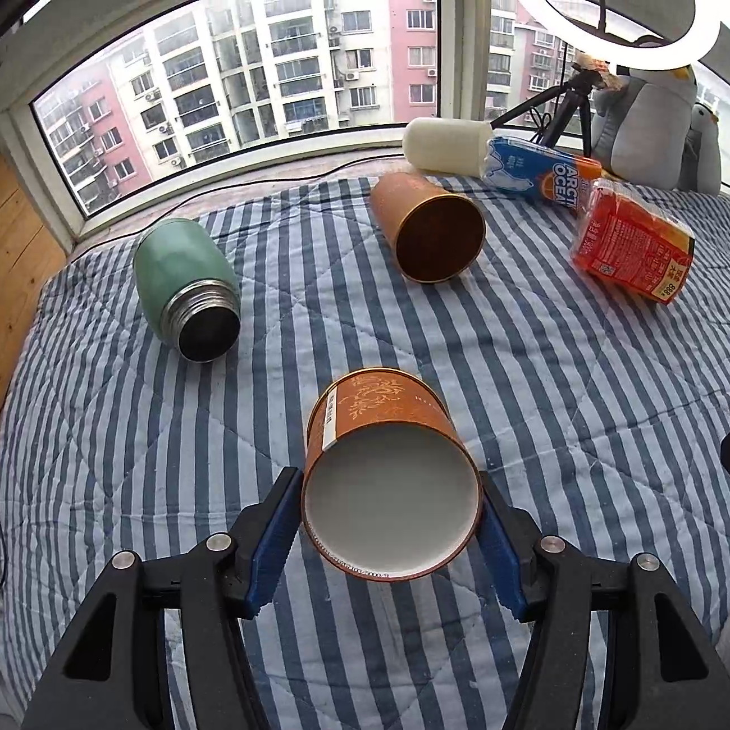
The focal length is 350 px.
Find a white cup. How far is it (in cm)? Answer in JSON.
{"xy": [447, 145], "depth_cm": 32.4}
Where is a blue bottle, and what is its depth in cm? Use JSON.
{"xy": [542, 165], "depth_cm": 27.6}
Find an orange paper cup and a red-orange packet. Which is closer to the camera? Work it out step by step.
Orange paper cup: pixel (385, 444), depth: about 9.7 cm
Red-orange packet: pixel (632, 247), depth: about 19.9 cm
Depths: 9.7 < 19.9
Closer to the camera: orange paper cup
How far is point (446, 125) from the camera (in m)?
0.32
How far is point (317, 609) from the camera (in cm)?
14.9
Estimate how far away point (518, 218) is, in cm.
30.2
